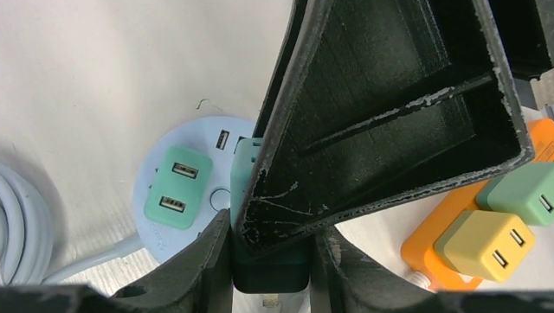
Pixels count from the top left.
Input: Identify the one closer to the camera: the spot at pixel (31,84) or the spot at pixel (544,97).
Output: the spot at pixel (544,97)
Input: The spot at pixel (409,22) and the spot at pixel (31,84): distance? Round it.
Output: 0.25 meters
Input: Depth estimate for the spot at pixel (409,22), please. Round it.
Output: 0.09 meters
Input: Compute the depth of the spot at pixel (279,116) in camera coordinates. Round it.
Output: 0.10 meters
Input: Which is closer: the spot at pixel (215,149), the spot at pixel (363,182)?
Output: the spot at pixel (363,182)
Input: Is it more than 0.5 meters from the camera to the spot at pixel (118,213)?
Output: no
